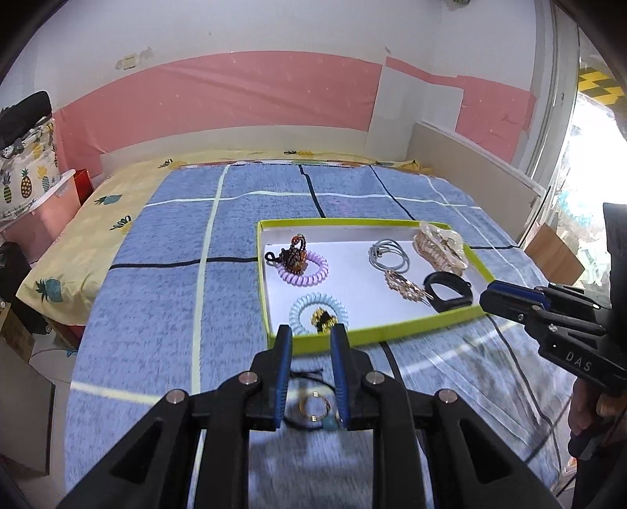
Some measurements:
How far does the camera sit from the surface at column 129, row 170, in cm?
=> 104.6 cm
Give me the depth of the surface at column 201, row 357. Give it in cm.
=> 17.3 cm
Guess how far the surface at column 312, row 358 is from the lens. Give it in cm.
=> 18.5 cm
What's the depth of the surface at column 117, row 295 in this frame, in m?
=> 0.198 m
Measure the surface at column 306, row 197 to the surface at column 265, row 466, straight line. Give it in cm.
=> 36.6 cm
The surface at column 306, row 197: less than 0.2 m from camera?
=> no
